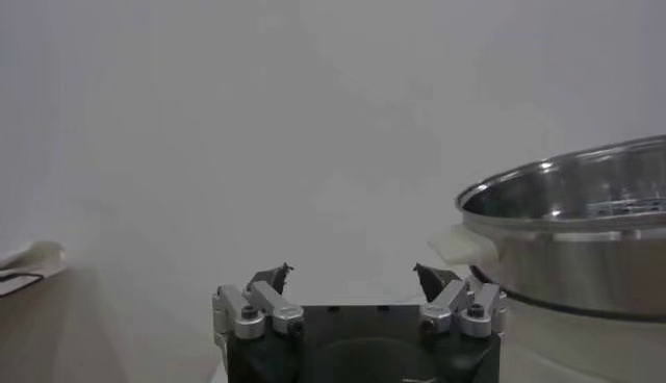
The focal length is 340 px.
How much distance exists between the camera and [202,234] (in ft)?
2.041

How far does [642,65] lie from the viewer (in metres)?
0.602

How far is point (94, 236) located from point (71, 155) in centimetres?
14.7

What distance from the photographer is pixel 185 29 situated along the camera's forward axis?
22.01 inches

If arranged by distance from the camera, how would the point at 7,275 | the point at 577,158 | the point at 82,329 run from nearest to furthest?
the point at 577,158 < the point at 7,275 < the point at 82,329

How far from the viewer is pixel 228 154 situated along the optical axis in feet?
1.964

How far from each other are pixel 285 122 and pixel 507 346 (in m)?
0.455

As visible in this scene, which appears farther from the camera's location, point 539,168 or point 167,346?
point 167,346

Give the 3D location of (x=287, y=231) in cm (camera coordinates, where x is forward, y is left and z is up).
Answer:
(63.2, 8.6, -7.1)

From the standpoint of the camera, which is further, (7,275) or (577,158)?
(7,275)

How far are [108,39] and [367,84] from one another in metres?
0.434

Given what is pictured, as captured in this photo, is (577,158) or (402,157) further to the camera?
(402,157)

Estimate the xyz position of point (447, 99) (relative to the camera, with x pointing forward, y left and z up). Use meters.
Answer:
(0.601, -0.200, 0.165)

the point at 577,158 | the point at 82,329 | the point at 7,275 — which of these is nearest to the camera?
the point at 577,158

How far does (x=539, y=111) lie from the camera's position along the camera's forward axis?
2.007 ft

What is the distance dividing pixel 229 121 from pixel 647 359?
0.582 meters

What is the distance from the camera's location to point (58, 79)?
56.0cm

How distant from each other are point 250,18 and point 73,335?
2.195 ft

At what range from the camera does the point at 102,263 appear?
0.621 metres

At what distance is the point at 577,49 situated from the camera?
592 mm

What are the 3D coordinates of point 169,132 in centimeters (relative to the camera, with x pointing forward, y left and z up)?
(58.6, 28.5, 10.3)

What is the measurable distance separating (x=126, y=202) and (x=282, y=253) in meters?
0.290

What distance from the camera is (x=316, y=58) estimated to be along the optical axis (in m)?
0.579
